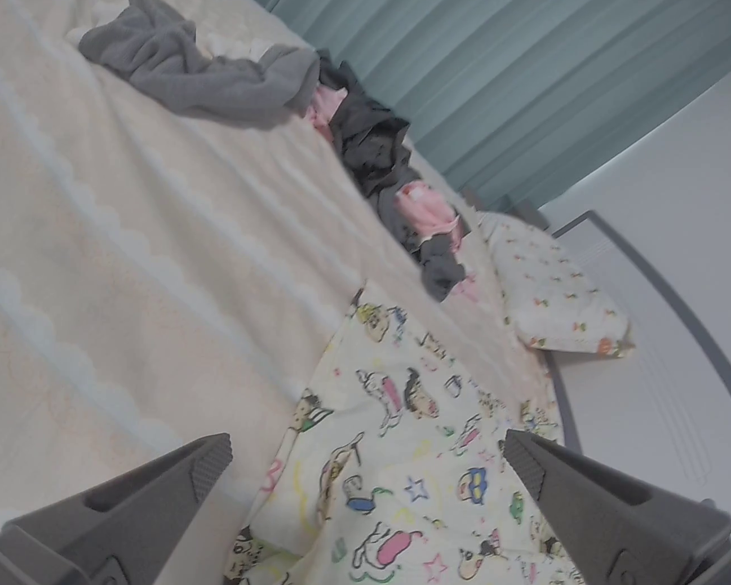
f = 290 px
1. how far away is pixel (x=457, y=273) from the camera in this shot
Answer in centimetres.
45.7 centimetres
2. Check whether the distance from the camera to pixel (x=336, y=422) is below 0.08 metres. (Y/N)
N
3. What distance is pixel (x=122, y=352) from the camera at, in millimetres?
126 millimetres
